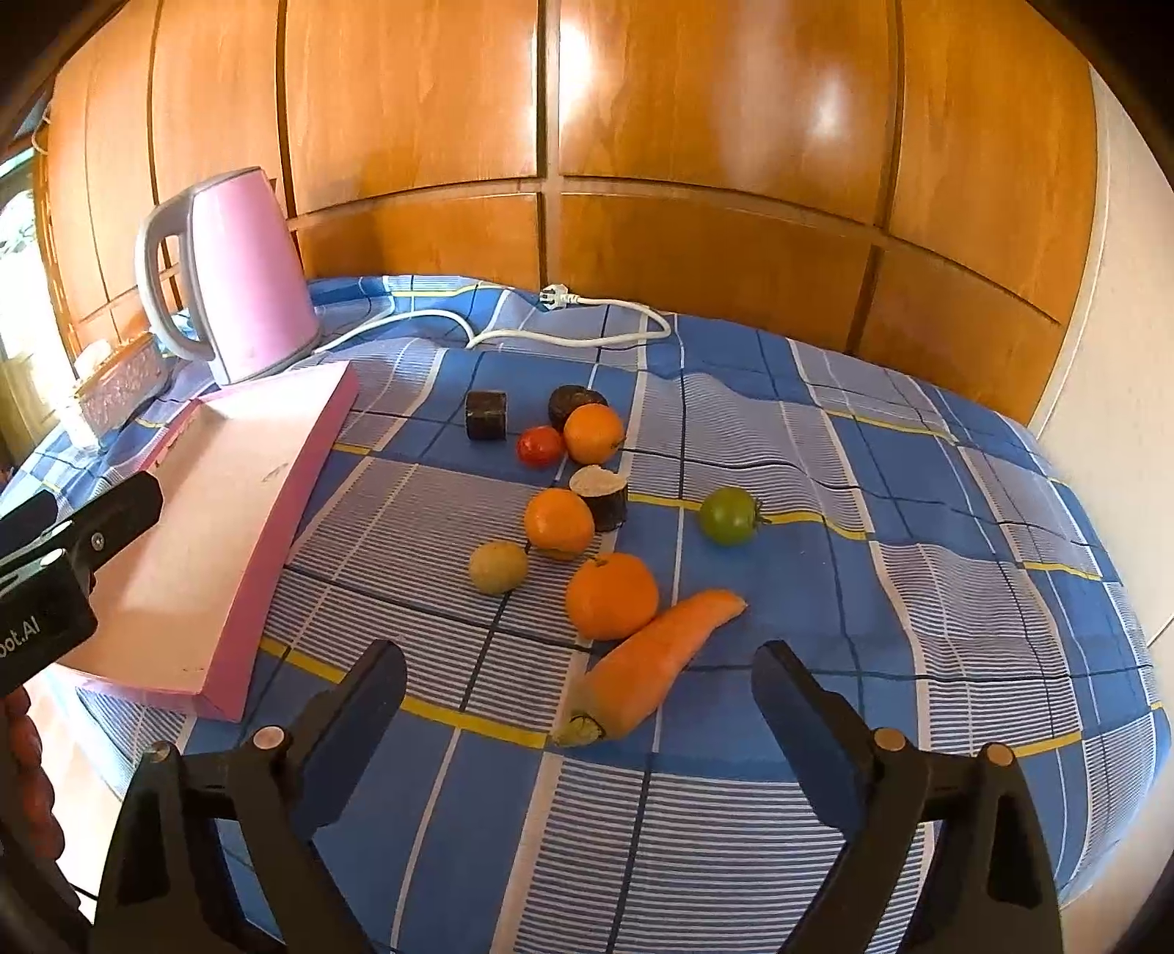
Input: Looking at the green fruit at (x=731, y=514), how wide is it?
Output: 3.2 centimetres
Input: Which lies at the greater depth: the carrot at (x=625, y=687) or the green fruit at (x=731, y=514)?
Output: the green fruit
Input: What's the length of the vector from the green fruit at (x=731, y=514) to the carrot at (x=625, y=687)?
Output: 11.3 centimetres
